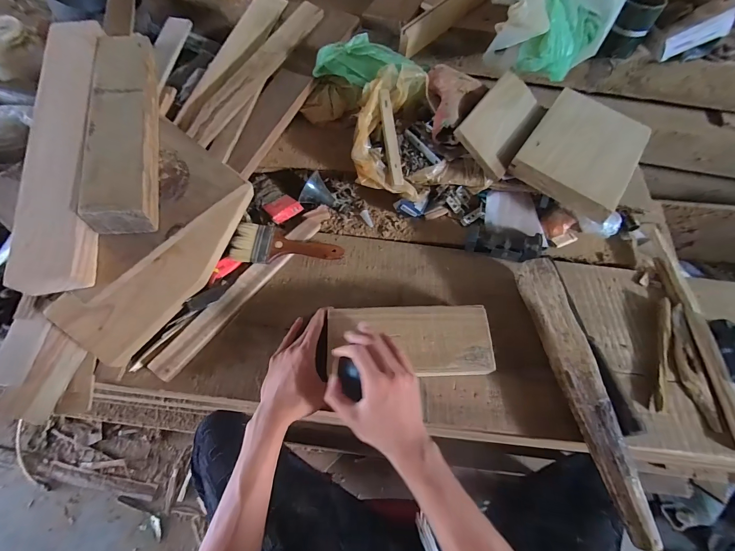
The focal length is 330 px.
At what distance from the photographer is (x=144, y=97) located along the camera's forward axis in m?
0.484

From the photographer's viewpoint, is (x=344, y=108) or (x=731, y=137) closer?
(x=344, y=108)

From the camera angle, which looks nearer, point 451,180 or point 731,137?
point 451,180

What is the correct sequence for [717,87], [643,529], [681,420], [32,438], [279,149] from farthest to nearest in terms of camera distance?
[32,438]
[717,87]
[279,149]
[681,420]
[643,529]

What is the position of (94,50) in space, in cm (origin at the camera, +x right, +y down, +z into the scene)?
(-43.1, -35.4, 51.2)

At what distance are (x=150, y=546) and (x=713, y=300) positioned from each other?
4.546 ft

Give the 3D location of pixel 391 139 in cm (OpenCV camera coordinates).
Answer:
(4.4, -25.0, 59.6)

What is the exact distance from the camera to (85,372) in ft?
1.454

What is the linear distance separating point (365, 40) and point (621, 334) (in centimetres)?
70.6

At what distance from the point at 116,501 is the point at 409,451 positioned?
39.40 inches

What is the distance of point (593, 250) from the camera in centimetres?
63.1

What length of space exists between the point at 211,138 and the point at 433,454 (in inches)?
23.78

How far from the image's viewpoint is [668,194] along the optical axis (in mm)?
1010

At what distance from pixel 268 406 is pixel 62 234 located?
318mm

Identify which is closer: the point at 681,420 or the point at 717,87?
the point at 681,420

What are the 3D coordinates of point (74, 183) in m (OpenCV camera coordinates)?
(-0.369, -0.116, 0.410)

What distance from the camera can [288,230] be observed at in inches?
23.15

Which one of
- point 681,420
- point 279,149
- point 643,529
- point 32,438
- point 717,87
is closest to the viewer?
point 643,529

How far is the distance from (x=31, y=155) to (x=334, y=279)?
43.3 cm

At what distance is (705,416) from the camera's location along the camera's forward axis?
0.475 metres

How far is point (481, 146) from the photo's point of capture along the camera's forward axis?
575mm

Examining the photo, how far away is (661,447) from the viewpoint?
1.509ft

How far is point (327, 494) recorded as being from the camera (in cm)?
51.4
